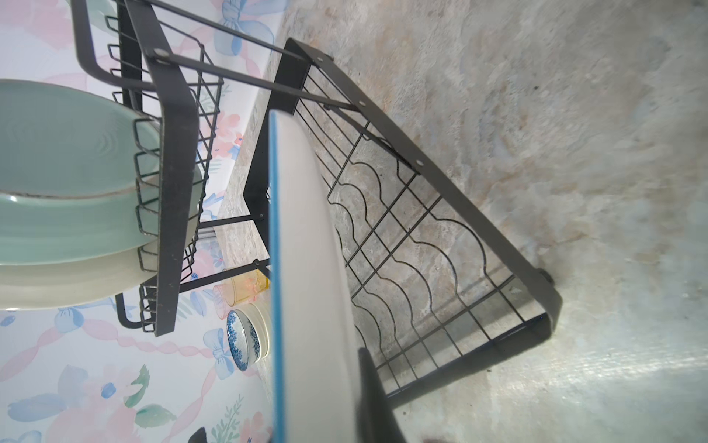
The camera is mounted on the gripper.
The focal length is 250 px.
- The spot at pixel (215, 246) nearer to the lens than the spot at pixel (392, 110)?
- no
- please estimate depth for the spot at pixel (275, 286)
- about 3.1 inches
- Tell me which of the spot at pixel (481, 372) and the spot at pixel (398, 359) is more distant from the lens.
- the spot at pixel (398, 359)
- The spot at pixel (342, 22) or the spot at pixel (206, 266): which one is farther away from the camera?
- the spot at pixel (206, 266)
